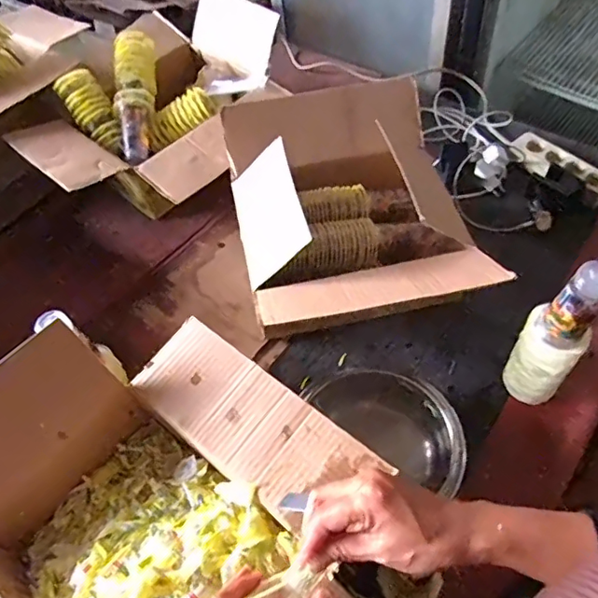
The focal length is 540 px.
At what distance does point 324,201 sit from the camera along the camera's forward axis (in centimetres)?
86.6

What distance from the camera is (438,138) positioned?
3.666ft

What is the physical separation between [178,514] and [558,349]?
49.6 cm

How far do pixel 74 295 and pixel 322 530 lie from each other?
2.337ft

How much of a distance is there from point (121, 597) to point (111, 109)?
833 millimetres

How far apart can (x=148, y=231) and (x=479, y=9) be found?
803 millimetres

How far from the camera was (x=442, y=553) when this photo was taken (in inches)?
14.78

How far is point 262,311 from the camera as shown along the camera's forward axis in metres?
0.695

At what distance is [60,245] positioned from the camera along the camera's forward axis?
3.272 feet

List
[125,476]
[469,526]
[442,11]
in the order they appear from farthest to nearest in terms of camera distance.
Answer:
[442,11], [125,476], [469,526]

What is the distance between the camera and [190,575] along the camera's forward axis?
22.02 inches

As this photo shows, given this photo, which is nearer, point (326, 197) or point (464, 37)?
point (326, 197)

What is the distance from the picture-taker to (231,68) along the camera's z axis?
1091 mm

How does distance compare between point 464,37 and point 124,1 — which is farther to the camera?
point 124,1

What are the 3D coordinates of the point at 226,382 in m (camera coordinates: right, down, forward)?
(-0.090, 0.103, 0.664)

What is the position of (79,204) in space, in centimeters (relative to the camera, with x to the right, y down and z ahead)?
(-42.1, -18.1, 104.4)

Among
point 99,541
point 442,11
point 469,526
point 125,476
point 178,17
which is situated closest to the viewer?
point 469,526

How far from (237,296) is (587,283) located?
535 millimetres

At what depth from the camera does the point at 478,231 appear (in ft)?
3.241

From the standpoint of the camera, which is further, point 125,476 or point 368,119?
point 368,119

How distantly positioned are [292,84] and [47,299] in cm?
78.1

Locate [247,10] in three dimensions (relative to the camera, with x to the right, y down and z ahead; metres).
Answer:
(-0.097, -0.546, 1.030)

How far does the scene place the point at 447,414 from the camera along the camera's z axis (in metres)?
0.698
